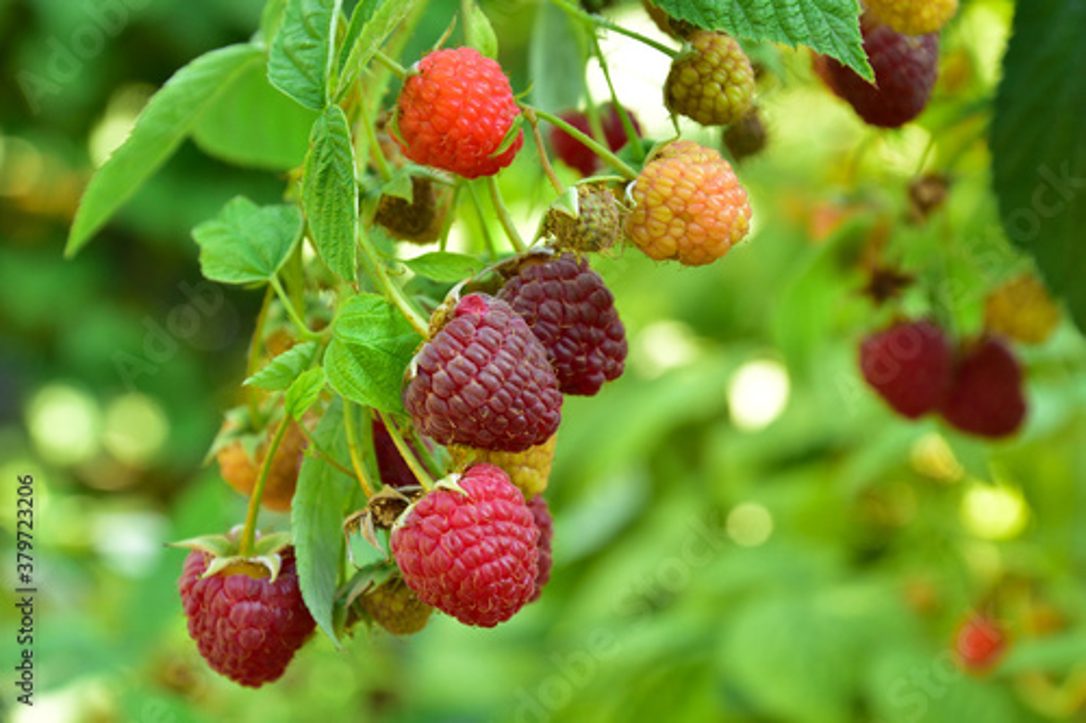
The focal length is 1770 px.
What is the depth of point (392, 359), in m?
0.236
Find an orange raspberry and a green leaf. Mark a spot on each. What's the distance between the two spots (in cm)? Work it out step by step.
Orange raspberry: pixel (687, 207), depth ≈ 24.0 cm
Green leaf: pixel (322, 519), depth ≈ 25.3 cm
Gap across the image ≈ 6.7 cm
Depth gap = 25.3 - 24.0 = 1.3 cm
Total distance = √(gap across the image² + depth gap²) = √(6.7² + 1.3²) = 6.8 cm
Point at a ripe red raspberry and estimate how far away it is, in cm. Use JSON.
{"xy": [470, 548], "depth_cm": 23.1}
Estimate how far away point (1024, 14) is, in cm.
32.0
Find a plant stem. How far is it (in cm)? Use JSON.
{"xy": [261, 489], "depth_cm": 25.5}
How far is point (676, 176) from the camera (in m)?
0.244
